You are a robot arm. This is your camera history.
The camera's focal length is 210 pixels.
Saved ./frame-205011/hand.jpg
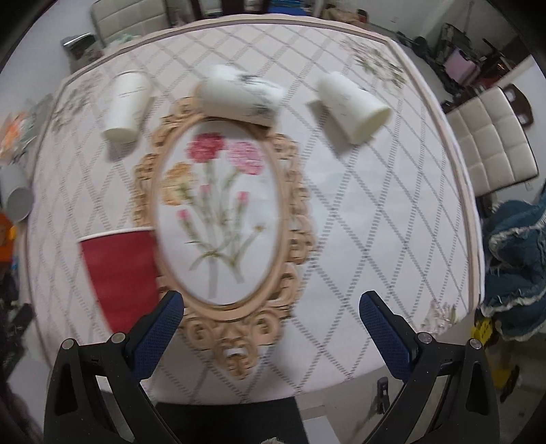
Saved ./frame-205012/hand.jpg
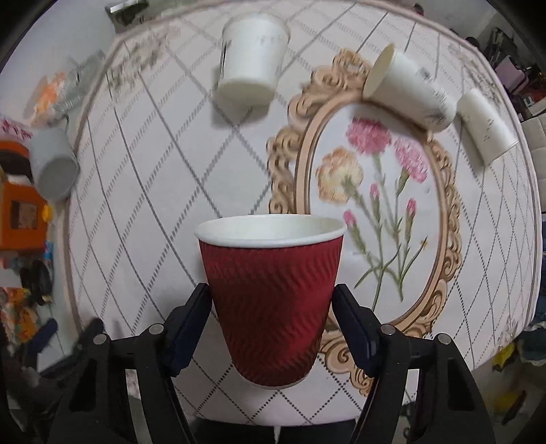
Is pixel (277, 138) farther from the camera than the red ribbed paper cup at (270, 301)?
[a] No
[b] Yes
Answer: [b]
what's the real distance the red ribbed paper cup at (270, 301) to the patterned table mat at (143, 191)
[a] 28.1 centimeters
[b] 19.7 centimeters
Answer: [b]
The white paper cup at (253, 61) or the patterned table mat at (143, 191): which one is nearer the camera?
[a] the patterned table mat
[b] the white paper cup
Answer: [b]
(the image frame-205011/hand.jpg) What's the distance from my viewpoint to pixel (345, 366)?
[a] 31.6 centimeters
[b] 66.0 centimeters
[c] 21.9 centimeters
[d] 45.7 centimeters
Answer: [c]
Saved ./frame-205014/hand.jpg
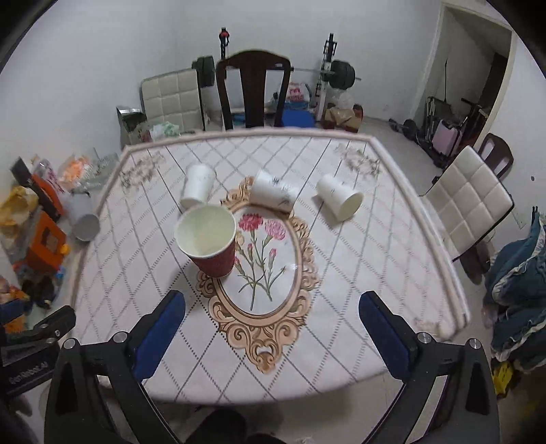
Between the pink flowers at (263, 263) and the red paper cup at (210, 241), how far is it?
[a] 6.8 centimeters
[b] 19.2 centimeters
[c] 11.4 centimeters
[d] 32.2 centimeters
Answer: [c]
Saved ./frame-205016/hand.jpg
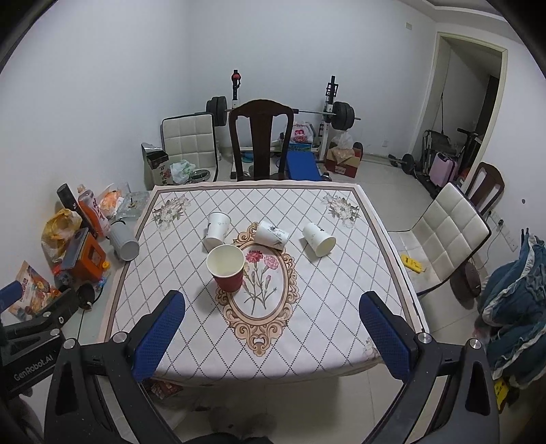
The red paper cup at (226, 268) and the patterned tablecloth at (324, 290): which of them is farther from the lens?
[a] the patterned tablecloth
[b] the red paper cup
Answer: [a]
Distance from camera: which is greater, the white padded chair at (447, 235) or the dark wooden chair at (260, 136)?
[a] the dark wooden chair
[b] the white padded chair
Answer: [a]
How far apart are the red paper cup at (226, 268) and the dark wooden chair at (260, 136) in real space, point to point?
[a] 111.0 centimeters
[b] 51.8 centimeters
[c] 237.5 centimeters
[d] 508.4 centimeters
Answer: [a]
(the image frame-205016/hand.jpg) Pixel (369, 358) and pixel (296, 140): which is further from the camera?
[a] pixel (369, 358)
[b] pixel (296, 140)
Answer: [b]
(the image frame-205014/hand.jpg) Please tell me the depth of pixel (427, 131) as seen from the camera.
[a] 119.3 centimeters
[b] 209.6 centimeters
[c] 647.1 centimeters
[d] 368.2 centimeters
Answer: [b]
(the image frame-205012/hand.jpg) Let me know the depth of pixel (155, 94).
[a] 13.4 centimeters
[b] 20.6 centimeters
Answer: [b]
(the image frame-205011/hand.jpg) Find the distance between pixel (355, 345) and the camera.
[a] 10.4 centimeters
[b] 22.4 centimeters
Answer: [b]
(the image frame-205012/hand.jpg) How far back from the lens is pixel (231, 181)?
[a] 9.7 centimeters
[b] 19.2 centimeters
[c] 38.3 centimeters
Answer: [b]
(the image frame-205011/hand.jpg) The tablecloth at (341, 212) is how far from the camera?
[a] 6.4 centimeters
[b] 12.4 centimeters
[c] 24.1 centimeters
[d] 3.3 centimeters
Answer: [c]
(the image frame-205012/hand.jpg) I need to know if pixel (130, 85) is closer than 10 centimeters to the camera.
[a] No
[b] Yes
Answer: [a]
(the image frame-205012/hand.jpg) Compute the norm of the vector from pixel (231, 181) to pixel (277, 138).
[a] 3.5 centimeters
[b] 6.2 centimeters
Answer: [b]
